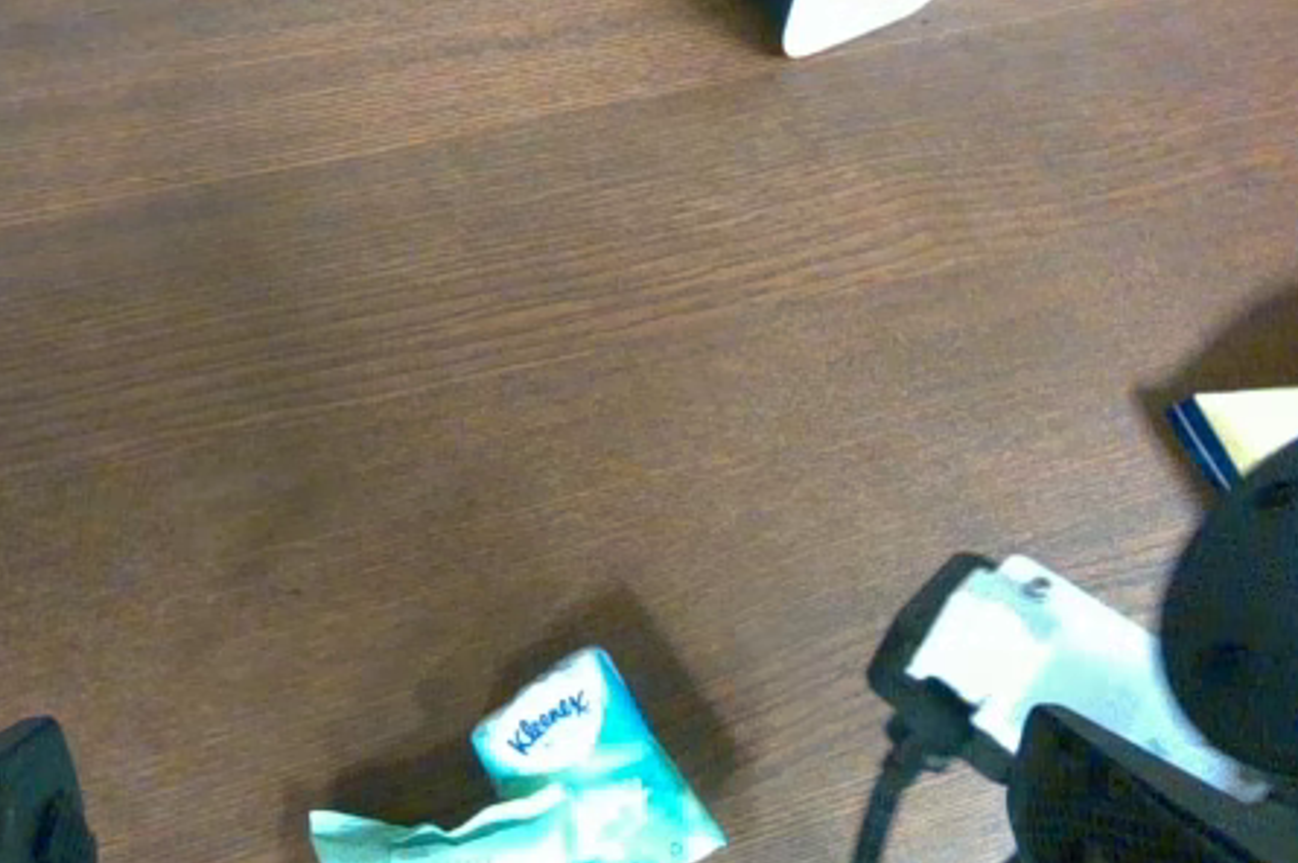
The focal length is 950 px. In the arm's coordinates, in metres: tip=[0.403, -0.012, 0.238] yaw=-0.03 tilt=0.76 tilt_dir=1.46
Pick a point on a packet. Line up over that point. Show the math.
Packet: pixel (564, 739)
Where the gripper would land: (495, 734)
Gap right in the picture ≈ 0.023 m
Gap up in the picture ≈ -0.001 m
Picture right, in the arm's axes = (cos(yaw), sin(yaw)) = (cos(-0.03), sin(-0.03)) = (1.000, -0.030)
Picture up, in the arm's axes = (-sin(yaw), cos(yaw)) = (0.030, 1.000)
Move = gap right × picture right + gap up × picture up = 0.023 × (1.000, -0.030) + (-0.001) × (0.030, 1.000) = (0.023, -0.002) m
Target = tip + move = (0.403, -0.012) + (0.023, -0.002) = (0.426, -0.014) m
Length of the move = √(0.023² + (-0.002)²) = 0.023 m
Lined up before the move (within 0.02 m)? 0.023 ≥ 0.02, so no
